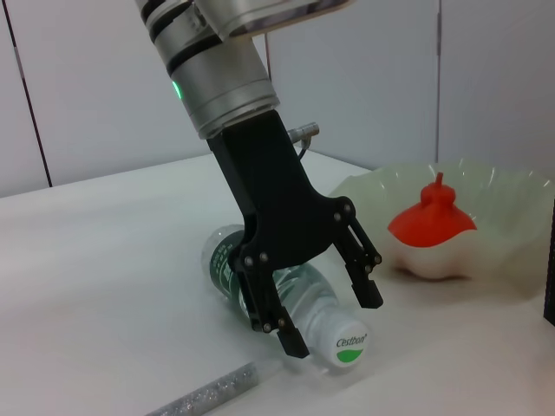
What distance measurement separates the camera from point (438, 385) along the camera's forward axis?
0.332 m

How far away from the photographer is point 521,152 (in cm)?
55.2

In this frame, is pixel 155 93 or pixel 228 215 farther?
pixel 155 93

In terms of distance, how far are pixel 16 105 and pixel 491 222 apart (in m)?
0.695

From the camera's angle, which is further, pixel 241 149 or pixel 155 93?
pixel 155 93

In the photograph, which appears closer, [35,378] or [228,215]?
[35,378]

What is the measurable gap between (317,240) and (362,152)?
1.647 feet

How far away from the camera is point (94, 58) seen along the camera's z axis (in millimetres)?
832

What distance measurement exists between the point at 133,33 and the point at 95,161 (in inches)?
8.54

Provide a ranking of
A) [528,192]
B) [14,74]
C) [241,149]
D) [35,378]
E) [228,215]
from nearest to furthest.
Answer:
[241,149], [35,378], [528,192], [228,215], [14,74]

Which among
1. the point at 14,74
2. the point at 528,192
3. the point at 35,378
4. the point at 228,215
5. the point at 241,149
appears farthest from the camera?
the point at 14,74

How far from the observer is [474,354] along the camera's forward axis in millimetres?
357

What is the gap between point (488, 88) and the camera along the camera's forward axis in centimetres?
56.8

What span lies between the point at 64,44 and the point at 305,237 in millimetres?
667

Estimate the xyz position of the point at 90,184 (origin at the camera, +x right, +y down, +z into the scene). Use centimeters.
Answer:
(-30.0, -3.9, 82.3)

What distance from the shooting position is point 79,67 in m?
0.826

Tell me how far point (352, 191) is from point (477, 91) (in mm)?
185

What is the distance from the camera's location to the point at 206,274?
1.553 feet

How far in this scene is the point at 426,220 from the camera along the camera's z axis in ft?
1.457

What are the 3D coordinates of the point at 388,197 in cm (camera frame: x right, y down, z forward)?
(11.2, -1.3, 56.2)

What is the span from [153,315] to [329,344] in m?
0.178

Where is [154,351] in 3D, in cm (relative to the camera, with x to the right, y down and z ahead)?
(-9.5, 10.6, 39.2)

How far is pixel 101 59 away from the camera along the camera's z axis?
0.837 metres
